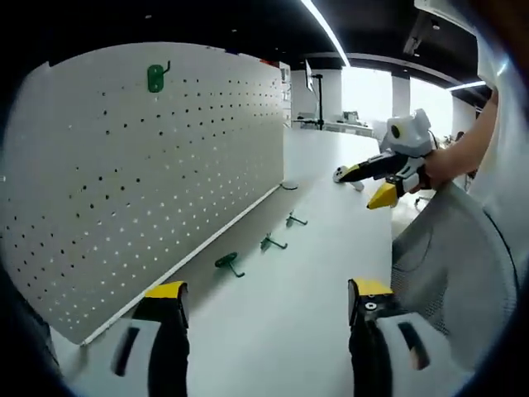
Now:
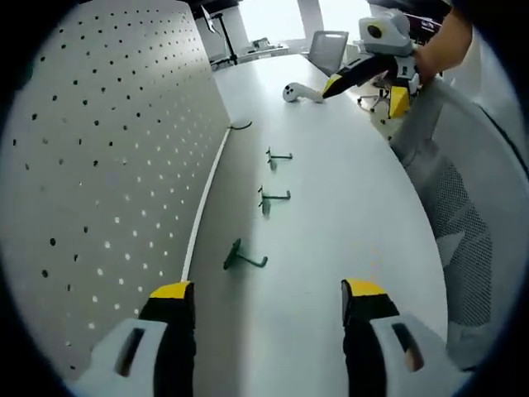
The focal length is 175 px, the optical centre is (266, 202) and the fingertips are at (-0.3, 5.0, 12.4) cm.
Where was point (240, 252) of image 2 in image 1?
[232, 262]
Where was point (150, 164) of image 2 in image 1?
[199, 186]
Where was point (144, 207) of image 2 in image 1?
[180, 207]
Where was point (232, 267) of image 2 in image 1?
[221, 268]
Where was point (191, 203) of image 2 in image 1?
[213, 225]
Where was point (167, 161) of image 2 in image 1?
[210, 190]
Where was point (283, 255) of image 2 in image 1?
[256, 277]
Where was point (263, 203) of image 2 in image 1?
[265, 242]
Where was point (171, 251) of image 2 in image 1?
[182, 243]
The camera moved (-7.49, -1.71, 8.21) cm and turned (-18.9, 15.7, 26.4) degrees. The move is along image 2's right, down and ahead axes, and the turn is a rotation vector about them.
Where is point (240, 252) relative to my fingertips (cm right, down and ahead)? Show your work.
Match in image 1: (232, 262)
Lens distortion: small
Without the rotation = (232, 262) rotated by (18.9, -15.7, -26.4) degrees = (202, 225)
Parallax in x = 202 - 240 = -38 px
Pixels from centre = 202 - 266 = -64 px
Depth = (focal length * move right - pixels from centre * move ahead) / parallax = (175 * (-7.49) - (-64) * 8.21) / (-38) = (-1310.75 - (-525.44)) / (-38) = -785.31 / (-38) = 20.7 cm
Right of the camera: about -3.2 cm
Down from the camera: about 6.1 cm
From the fingertips = (right, down, depth) - fingertips = (-3.2, 6.1, 20.7) - (-0.3, 5.0, 12.4) = (-2.9, 1.1, 8.3) cm
Would the fingertips close on that exact spot? no
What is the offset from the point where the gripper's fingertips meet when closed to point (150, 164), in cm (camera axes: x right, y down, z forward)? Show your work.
Match in image 1: (199, 186)
Lens distortion: too large to triangulate
Estimated depth: about 16.5 cm
Right of the camera: about -13.2 cm
Down from the camera: about -4.3 cm
From the fingertips = (right, down, depth) - fingertips = (-13.2, -4.3, 16.5) - (-0.3, 5.0, 12.4) = (-12.9, -9.3, 4.1) cm
Would the fingertips close on that exact spot? no
